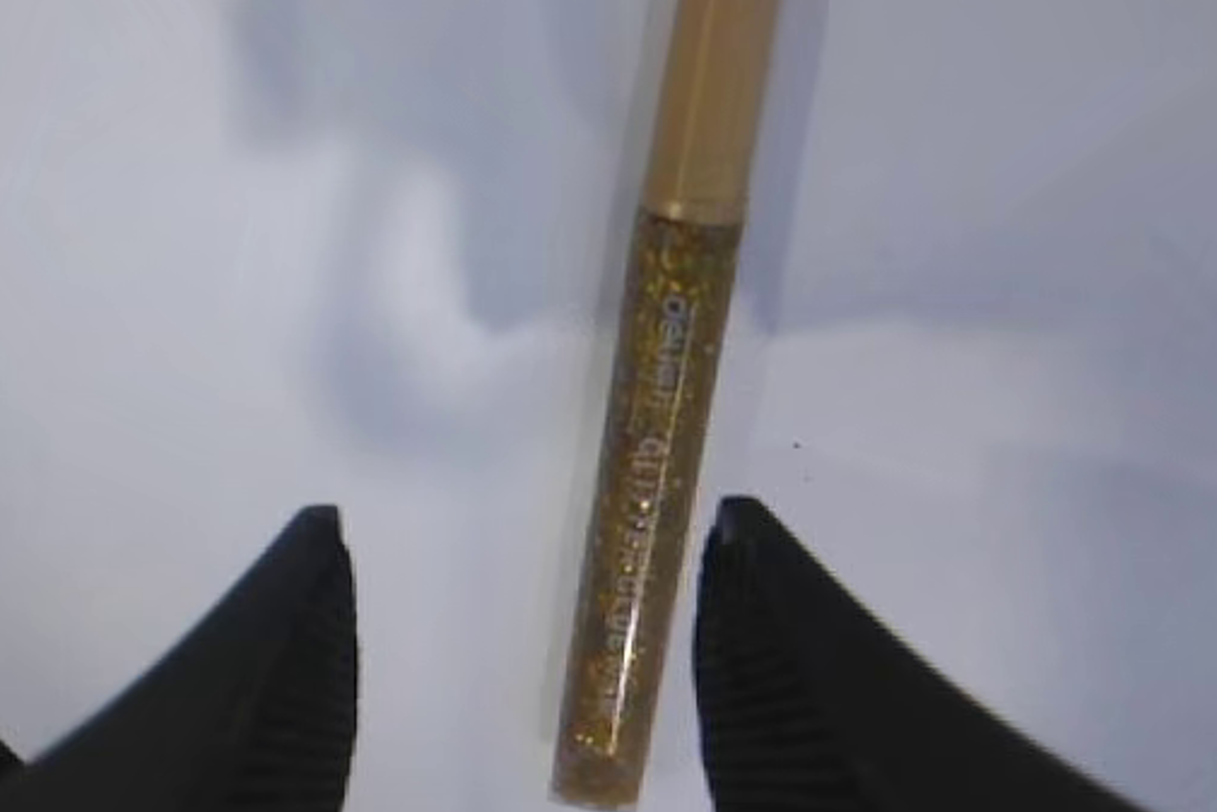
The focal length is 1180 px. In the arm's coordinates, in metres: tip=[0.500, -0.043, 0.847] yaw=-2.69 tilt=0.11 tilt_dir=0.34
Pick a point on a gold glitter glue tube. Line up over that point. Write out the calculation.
Gold glitter glue tube: pixel (690, 213)
Going straight down, the gripper lands at: (553, 312)
Gap right in the picture: about 0.019 m
Gap up in the picture: about 0.020 m
Picture right, in the arm's axes = (cos(yaw), sin(yaw)) = (cos(-2.69), sin(-2.69)) = (-0.900, -0.436)
Picture up, in the arm's axes = (-sin(yaw), cos(yaw)) = (0.436, -0.900)
Move = gap right * picture right + gap up * picture up = 0.019 * (-0.900, -0.436) + 0.020 * (0.436, -0.900) = (-0.008, -0.026) m
Goal = tip + move = (0.500, -0.043) + (-0.008, -0.026) = (0.492, -0.069) m
Distance to move = sqrt((-0.008)^2 + (-0.026)^2) = 0.027 m
Lined up already (within 0.02 m)? 0.027 >= 0.02, so no
